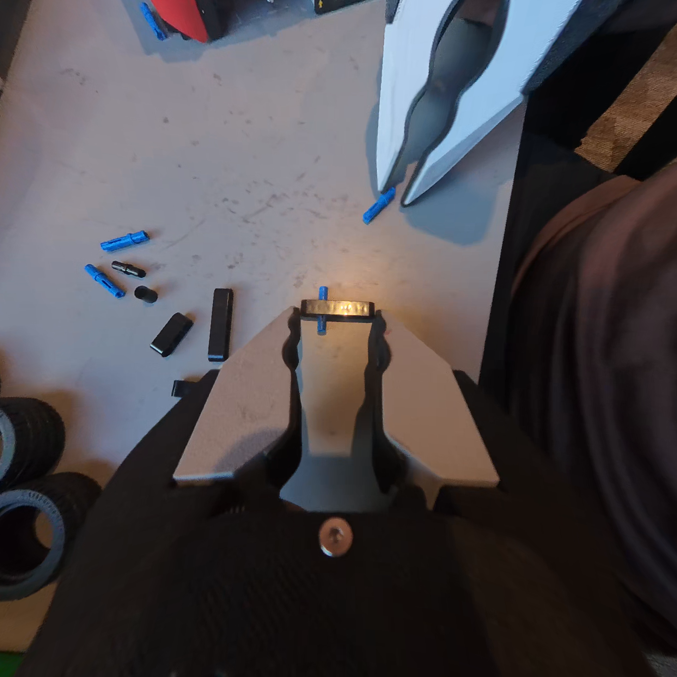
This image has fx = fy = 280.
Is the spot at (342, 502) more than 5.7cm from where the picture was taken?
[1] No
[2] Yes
[2] Yes
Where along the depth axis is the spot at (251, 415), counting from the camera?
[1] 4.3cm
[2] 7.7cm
[2] 7.7cm
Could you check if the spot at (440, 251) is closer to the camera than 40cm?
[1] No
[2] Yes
[2] Yes
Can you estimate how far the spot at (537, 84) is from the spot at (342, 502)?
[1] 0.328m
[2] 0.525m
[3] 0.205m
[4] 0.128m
[3] 0.205m
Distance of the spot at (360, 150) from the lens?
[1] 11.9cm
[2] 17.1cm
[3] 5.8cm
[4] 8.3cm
[2] 17.1cm
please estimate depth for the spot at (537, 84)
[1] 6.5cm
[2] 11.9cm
[2] 11.9cm
